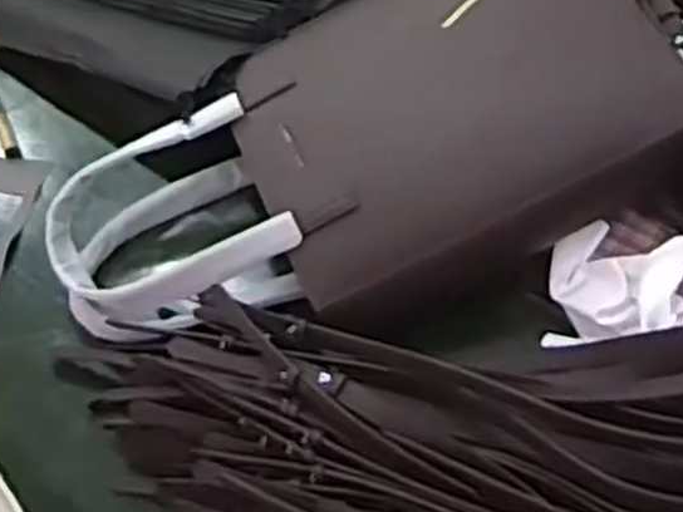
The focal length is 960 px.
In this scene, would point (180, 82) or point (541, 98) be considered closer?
point (541, 98)

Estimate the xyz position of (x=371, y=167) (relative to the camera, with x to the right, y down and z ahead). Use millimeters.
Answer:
(25, -75, 805)

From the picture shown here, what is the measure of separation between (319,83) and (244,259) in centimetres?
17.5

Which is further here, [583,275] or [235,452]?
[583,275]

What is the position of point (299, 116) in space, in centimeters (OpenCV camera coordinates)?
(-3.7, -12.3, 84.0)

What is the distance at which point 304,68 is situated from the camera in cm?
86.7

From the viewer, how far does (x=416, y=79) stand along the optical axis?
82.8 centimetres

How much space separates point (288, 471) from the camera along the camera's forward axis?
0.74 m

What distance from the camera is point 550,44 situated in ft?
2.62

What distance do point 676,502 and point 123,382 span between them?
1.430 ft

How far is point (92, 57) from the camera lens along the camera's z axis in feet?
3.13

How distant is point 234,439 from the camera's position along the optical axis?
0.76 meters

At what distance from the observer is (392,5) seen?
0.89 meters

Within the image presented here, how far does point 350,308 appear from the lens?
789mm

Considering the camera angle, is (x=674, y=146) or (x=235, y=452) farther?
(x=674, y=146)

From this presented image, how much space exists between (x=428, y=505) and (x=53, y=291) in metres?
0.40

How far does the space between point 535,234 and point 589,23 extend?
185 millimetres

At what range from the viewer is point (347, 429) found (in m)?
0.73

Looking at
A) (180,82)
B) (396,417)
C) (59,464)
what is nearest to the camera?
(396,417)

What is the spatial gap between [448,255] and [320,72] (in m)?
0.21

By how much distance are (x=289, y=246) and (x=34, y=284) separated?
10.27 inches

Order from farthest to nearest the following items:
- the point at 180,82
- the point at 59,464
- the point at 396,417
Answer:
the point at 180,82, the point at 59,464, the point at 396,417

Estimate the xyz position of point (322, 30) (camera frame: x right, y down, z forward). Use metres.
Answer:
(-0.018, -0.211, 0.889)
